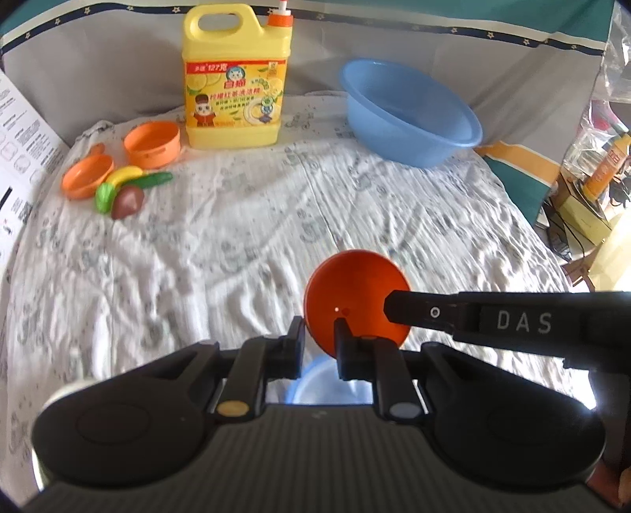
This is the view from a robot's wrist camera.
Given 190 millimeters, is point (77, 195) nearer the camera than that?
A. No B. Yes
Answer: A. No
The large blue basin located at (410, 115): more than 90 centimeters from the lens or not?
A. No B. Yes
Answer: A. No
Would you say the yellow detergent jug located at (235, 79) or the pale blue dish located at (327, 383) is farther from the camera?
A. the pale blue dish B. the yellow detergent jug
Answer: B. the yellow detergent jug
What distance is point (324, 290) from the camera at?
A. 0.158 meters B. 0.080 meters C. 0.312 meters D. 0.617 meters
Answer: A. 0.158 meters
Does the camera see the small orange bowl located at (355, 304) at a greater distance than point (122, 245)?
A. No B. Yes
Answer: A. No
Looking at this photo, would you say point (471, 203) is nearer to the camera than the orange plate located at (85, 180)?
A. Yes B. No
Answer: B. No
